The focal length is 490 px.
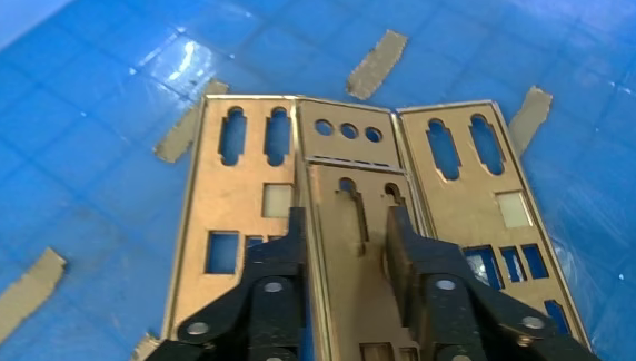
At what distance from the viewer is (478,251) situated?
0.594 feet

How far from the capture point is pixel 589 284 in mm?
173

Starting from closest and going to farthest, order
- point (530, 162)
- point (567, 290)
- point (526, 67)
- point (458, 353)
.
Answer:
point (458, 353) < point (567, 290) < point (530, 162) < point (526, 67)

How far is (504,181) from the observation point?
19.5cm

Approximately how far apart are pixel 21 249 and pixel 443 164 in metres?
0.167

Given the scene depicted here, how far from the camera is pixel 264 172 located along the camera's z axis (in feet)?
0.639

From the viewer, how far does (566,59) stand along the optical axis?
23.4 cm

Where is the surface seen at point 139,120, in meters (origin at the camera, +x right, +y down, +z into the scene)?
(-0.077, -0.026, 0.211)

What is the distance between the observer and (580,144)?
20.7 cm

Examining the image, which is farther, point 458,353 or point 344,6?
point 344,6

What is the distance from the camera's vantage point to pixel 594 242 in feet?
0.599

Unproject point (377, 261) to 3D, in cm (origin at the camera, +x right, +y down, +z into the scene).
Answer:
(2.1, 2.8, 16.7)

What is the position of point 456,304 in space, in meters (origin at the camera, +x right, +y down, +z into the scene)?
(0.031, 0.028, 0.108)

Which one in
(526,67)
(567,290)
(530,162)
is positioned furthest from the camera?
(526,67)

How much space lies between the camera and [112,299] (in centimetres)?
16.7

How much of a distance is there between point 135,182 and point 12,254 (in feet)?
0.167

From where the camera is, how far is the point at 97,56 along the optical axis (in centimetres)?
23.1

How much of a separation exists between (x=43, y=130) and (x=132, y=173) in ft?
0.155

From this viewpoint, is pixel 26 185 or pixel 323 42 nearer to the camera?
pixel 26 185

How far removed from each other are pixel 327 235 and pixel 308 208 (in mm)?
12

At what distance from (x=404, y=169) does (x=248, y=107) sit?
7.2cm

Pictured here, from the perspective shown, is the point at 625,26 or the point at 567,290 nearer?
the point at 567,290

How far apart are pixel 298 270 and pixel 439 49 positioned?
15.6 cm
